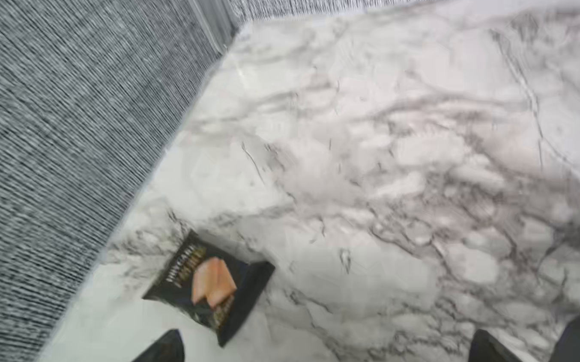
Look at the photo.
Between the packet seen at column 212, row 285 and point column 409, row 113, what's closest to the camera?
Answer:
The packet seen at column 212, row 285.
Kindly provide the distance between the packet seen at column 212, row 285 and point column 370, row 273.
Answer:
Around 0.099 m.
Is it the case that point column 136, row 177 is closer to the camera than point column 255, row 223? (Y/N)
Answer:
N.
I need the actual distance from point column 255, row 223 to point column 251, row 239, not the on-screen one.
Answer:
Around 0.013 m.
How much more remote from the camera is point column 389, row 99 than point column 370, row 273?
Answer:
Around 0.080 m.
